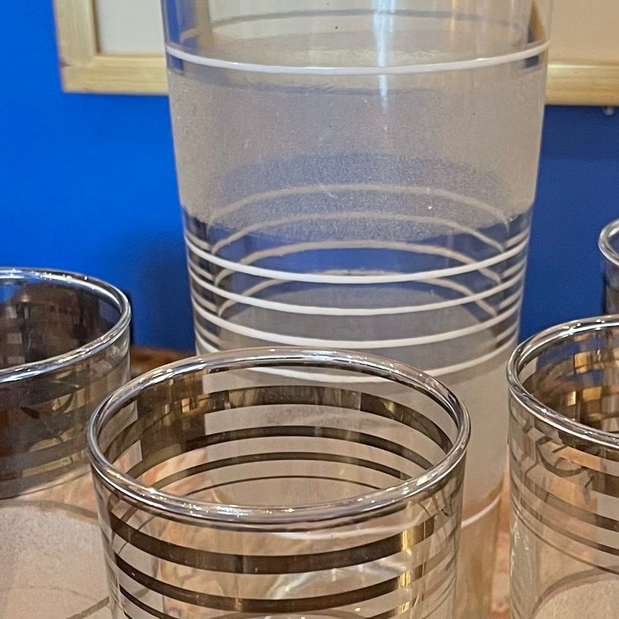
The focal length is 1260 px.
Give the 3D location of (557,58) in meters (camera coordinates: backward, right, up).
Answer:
(-0.64, 0.13, 0.13)

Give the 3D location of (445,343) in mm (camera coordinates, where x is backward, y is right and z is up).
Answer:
(-444, 48, -12)

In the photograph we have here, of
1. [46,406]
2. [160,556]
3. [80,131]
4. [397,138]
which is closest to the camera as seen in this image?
[160,556]

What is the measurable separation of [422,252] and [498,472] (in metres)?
0.09

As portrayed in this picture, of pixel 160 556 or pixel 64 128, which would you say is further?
pixel 64 128

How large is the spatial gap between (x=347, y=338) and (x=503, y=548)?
17cm

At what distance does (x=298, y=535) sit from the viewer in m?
0.28

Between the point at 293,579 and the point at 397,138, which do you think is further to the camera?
the point at 397,138

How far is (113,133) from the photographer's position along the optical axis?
0.74 m

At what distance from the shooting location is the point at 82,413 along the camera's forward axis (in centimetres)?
37

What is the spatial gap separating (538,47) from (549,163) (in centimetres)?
24

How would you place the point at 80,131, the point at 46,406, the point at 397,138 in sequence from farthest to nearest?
the point at 80,131, the point at 397,138, the point at 46,406

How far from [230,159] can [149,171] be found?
1.00ft

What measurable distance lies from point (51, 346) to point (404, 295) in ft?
0.41

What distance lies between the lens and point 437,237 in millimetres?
441

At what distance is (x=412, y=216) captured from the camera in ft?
1.44

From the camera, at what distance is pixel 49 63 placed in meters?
0.73

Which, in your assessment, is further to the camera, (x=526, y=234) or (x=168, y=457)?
(x=526, y=234)

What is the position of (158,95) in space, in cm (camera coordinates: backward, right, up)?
(-71, -8, 12)

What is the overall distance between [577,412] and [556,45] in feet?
1.03

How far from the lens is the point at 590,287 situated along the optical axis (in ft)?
2.30

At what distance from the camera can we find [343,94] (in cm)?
42

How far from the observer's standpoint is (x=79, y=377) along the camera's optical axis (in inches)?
14.5
